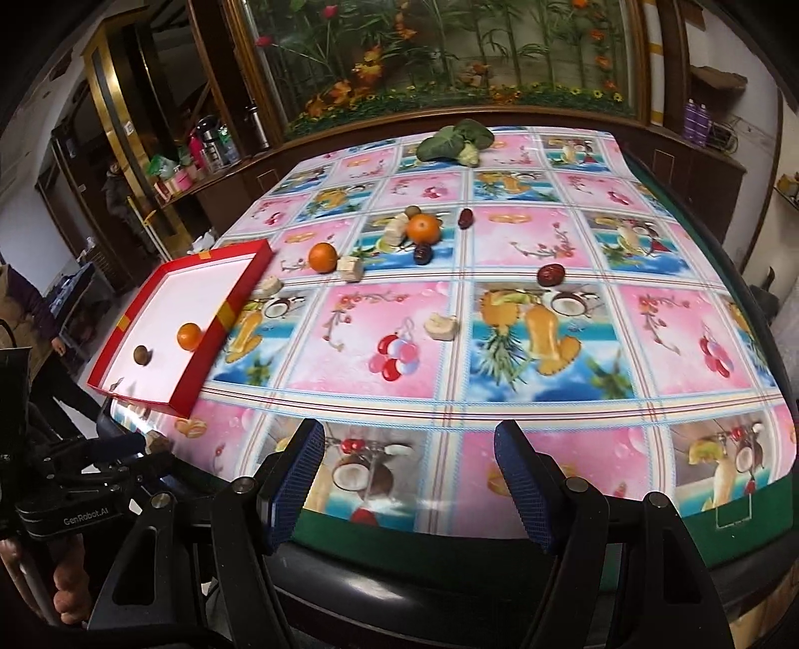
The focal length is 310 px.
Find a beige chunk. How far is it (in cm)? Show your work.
Pixel: (441, 327)
Edges: (423, 324), (457, 331)
Size in pixels = sqrt((457 - 423)^2 + (331 - 324)^2) = 35 px
Real size: about 2.7 cm
Distance from the camera = focal length * real size / size in pixels = 310 * 2.7 / 35 = 23.9 cm
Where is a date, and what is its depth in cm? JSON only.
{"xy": [551, 274], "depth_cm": 24.9}
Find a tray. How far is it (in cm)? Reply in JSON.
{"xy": [235, 300], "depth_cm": 31.9}
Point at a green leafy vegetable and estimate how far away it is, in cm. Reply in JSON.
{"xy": [455, 140], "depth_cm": 45.3}
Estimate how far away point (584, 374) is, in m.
0.194
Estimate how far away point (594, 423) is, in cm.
16.8
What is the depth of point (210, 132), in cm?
124.2
